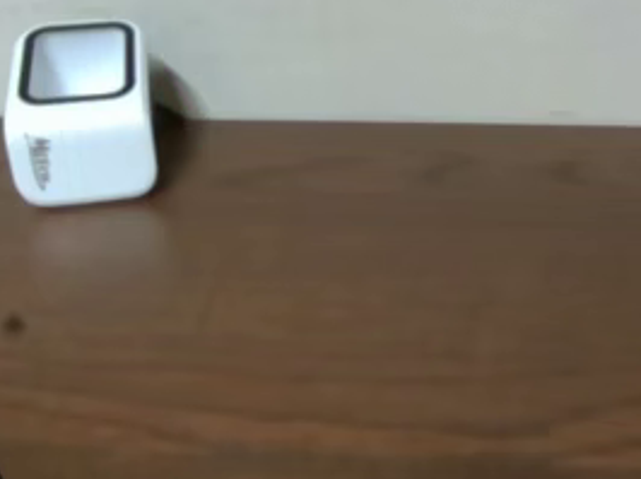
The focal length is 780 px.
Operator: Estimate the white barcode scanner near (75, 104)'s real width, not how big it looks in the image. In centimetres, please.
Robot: about 8.6 cm
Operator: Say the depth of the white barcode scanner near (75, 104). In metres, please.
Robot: about 0.471 m
